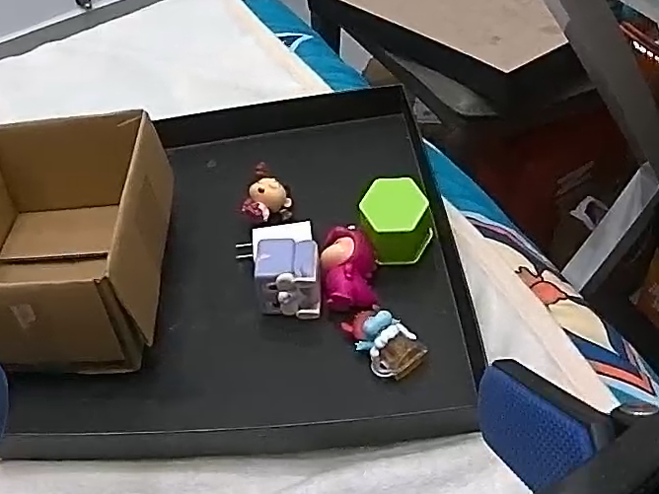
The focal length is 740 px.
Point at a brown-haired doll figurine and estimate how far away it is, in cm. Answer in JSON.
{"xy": [266, 205], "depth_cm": 59.2}
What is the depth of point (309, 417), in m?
0.461
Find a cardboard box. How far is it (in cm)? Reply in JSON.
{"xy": [69, 187], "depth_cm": 64.0}
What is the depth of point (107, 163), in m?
0.627
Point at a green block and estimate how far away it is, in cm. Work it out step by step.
Position in the image: (393, 214)
Edge pixels: (392, 178), (400, 264)
Size in the image = √((400 − 392)² + (264 − 178)²) = 86 px
True size ≈ 6.4 cm
Distance from the camera = focal length × true size / size in the image = 740 × 6.4 / 86 = 55.1 cm
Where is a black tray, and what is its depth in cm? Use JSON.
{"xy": [233, 379], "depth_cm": 49.2}
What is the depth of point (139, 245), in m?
0.514
